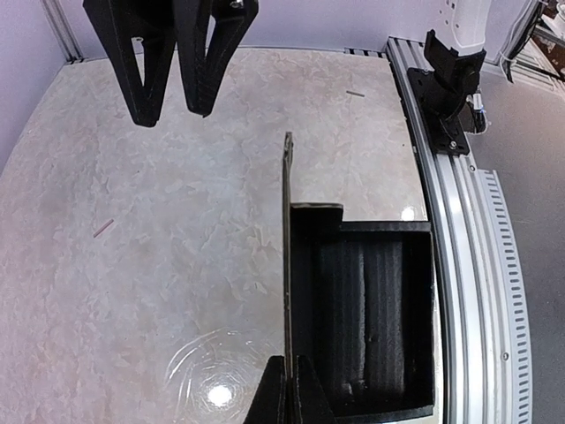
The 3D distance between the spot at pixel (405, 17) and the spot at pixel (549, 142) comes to forty centimetres.
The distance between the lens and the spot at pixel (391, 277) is twenty centimetres.
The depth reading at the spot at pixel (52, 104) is forty-seven centimetres.
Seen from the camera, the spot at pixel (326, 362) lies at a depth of nineteen centimetres.
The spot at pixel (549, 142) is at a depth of forty-six centimetres.
